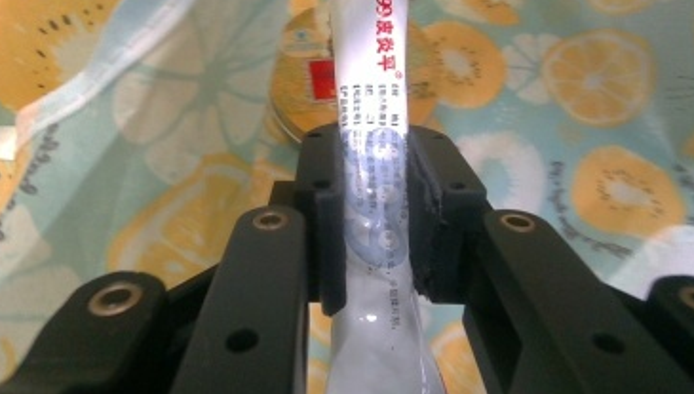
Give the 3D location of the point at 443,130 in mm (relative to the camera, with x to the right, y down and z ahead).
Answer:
(43, -30, 184)

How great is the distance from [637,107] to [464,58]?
0.083 m

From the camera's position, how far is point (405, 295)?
3.35 inches

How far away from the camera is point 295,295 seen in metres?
0.056

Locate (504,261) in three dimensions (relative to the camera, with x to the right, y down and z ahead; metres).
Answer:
(0.024, 0.010, 0.064)

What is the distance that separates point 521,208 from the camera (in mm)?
174

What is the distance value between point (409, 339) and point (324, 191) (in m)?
0.036

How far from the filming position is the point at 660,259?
16.9 cm

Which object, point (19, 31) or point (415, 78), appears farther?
point (415, 78)

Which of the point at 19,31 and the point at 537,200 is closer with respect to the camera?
the point at 19,31

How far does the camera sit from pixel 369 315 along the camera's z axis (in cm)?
8.5

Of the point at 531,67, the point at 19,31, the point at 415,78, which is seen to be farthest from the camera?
the point at 531,67

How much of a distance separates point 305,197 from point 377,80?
3.2cm

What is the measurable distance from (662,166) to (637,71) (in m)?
0.046

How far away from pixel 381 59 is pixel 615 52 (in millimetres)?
165

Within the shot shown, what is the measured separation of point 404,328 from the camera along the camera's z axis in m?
0.085

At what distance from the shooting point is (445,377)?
0.149 metres

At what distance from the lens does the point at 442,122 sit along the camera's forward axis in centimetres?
18.5

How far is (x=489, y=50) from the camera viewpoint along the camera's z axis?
20.0cm

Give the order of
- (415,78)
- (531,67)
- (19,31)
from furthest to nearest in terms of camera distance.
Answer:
(531,67)
(415,78)
(19,31)

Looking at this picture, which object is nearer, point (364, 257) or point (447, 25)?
point (364, 257)

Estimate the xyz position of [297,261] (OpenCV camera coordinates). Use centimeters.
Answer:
(-0.7, 1.0, 6.2)

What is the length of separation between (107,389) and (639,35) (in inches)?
9.29
